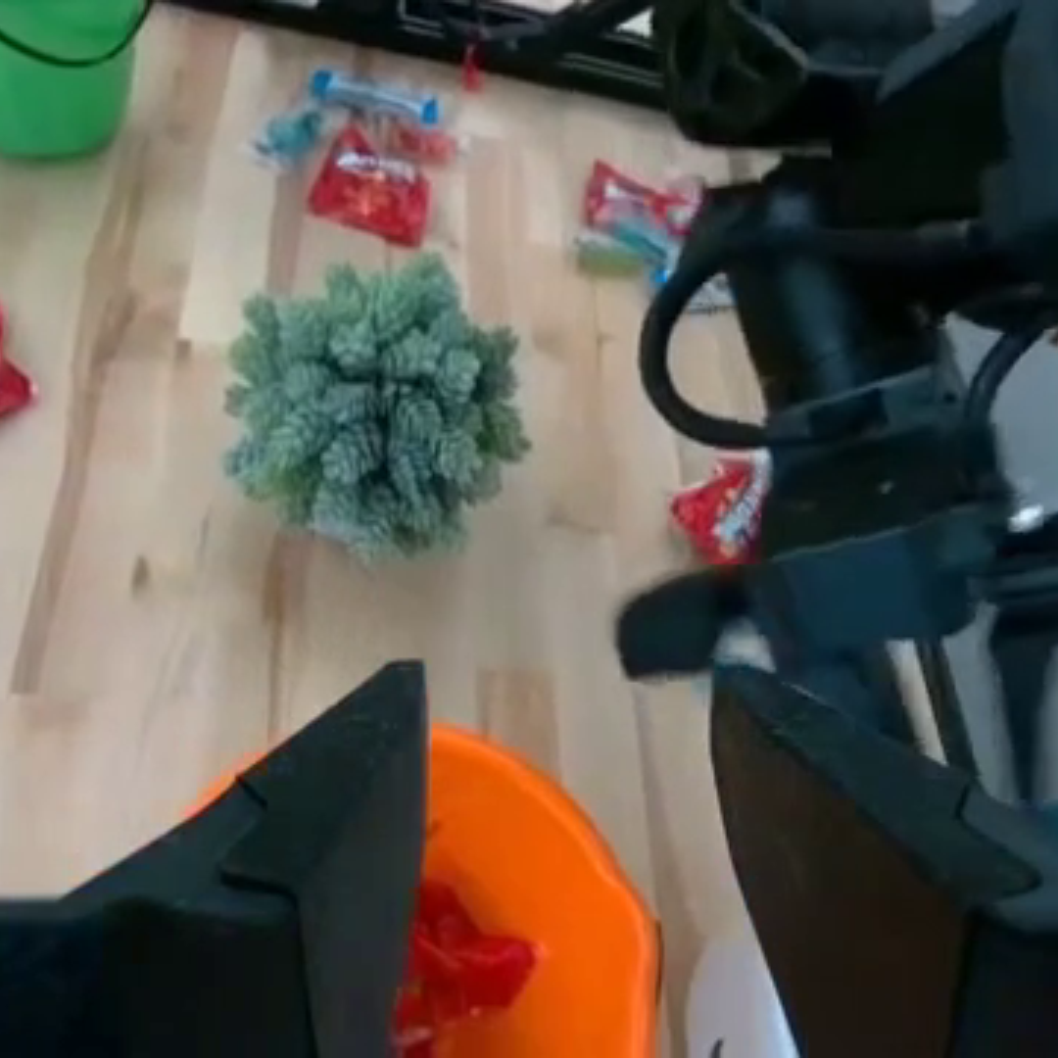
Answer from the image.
Operator: Seen from the wrist camera, is moving the blue-and-white candy bar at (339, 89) toward the orange pumpkin-face bucket at (521, 856) a move to the right or to the left?
A: left B: right
Robot: B
Operator: For grasp planning: is the width of the spiky green plant more than 5 cm?
A: Yes B: No
Robot: A
Operator: On screen, is the spiky green plant positioned down or up compared with the blue-and-white candy bar?
A: up B: down
Robot: B
